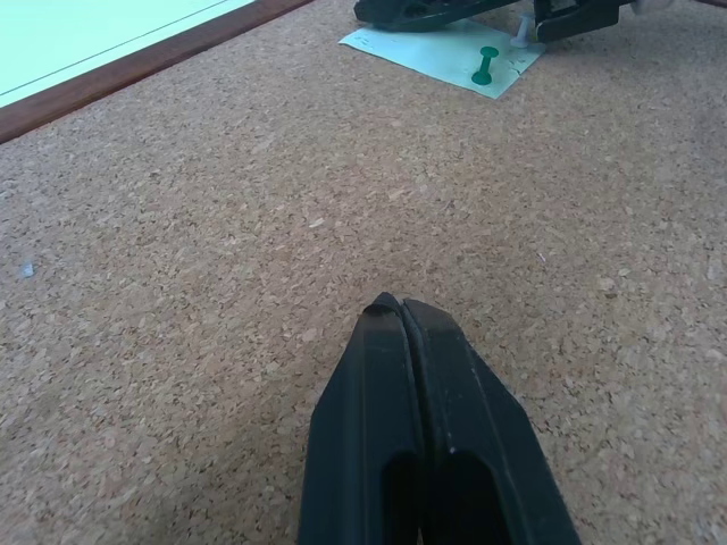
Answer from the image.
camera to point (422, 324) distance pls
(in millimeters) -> 87 mm
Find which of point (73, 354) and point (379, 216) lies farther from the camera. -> point (379, 216)
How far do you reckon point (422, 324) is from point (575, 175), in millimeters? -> 86 mm
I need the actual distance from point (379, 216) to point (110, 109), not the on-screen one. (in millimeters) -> 113 mm
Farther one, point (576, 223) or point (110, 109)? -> point (110, 109)
